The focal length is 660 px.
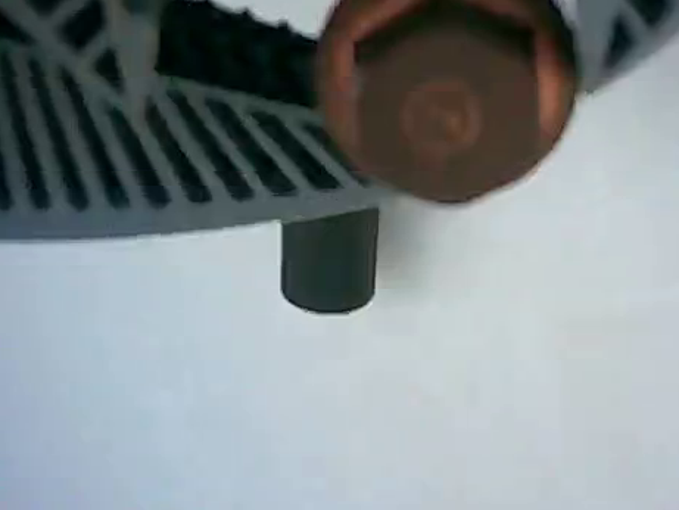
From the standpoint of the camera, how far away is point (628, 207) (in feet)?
0.716

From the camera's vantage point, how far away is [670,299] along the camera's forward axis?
9.04 inches

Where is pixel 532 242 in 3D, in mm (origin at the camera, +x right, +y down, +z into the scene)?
(70, -5, 240)

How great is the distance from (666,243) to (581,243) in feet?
0.088

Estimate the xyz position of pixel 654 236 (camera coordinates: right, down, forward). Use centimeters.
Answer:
(10.4, -0.6, 22.0)

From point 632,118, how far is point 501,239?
0.209ft

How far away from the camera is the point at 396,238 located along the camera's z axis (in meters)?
0.263

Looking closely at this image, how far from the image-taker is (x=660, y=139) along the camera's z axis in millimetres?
202

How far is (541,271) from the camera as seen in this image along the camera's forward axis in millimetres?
245

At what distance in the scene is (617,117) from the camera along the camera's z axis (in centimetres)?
20.3

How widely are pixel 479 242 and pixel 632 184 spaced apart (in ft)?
0.191

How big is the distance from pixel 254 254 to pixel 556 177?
0.138m

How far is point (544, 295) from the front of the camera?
0.819 ft

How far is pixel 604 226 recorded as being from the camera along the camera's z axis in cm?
22.5
